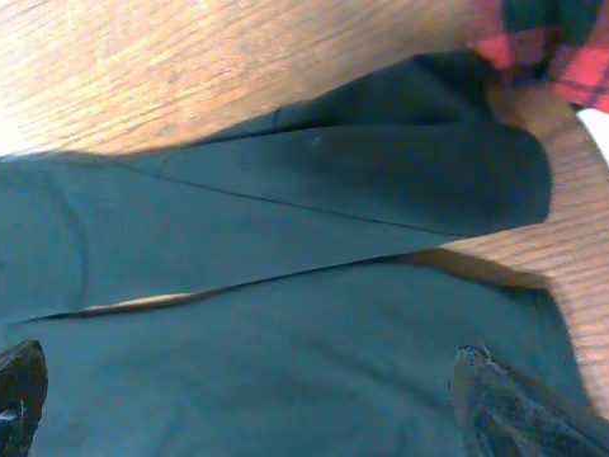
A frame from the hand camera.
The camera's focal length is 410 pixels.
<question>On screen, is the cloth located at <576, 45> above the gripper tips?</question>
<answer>yes</answer>
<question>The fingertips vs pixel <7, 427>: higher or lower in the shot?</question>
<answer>higher</answer>
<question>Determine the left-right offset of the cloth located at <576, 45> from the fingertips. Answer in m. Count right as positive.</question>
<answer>0.118</answer>
